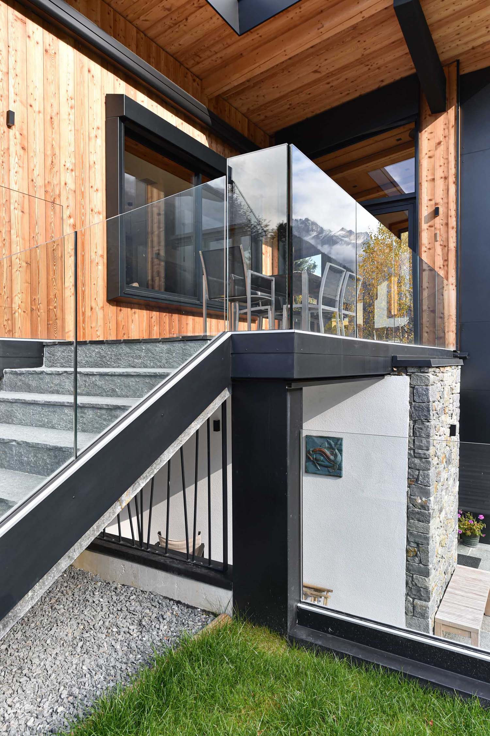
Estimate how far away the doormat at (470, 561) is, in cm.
272.7
